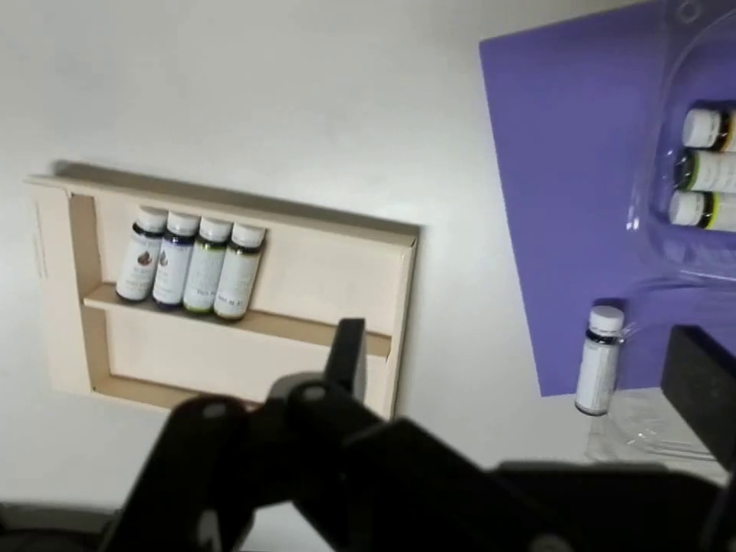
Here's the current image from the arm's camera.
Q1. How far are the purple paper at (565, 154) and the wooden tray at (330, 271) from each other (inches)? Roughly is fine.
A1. It's about 7 in.

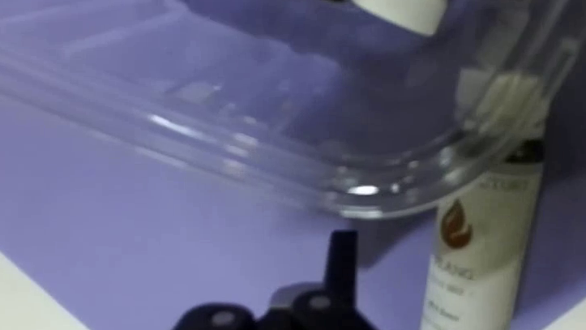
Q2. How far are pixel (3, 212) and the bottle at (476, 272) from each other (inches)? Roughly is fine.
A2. It's about 6 in.

